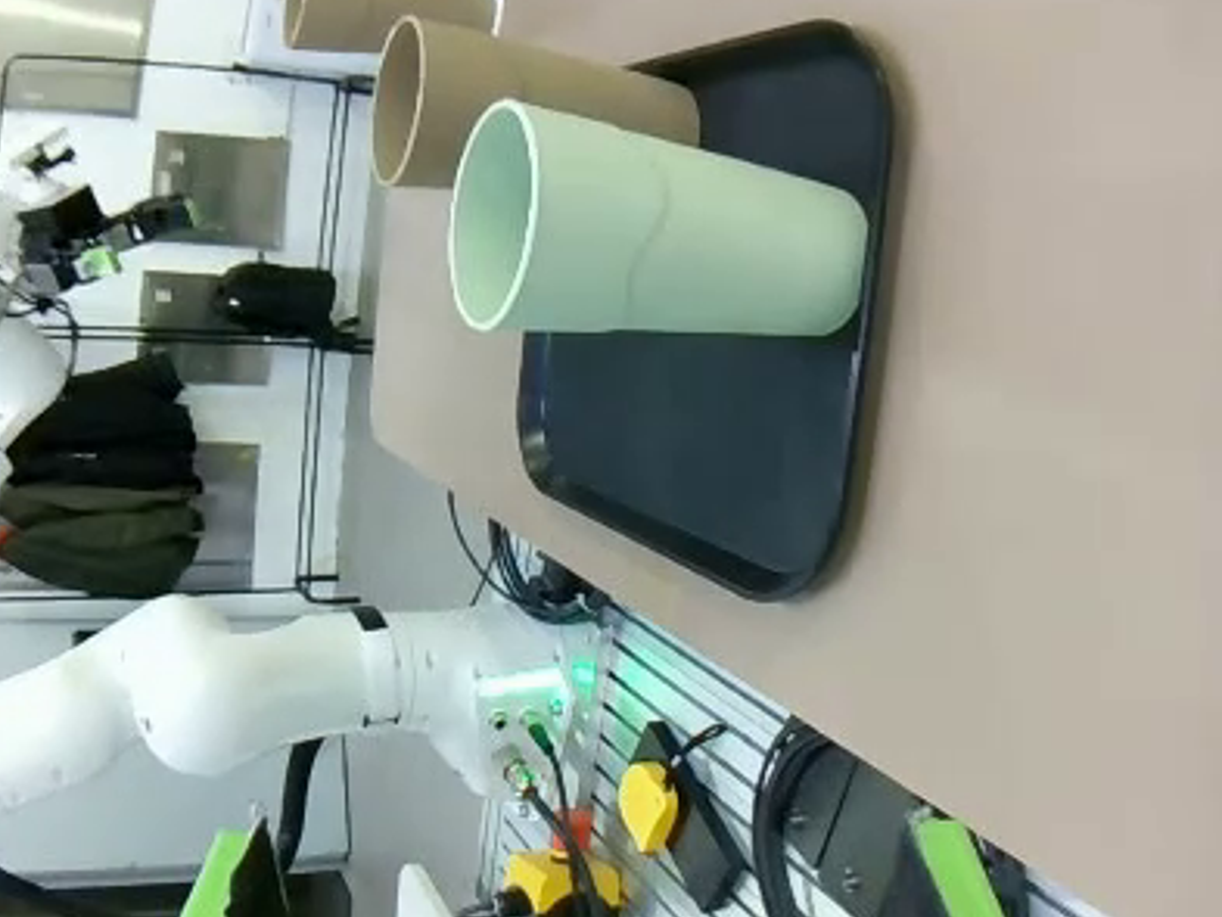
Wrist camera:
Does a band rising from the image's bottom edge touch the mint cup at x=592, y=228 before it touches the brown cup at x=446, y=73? yes
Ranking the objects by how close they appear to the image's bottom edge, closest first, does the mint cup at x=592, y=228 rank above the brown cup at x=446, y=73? yes
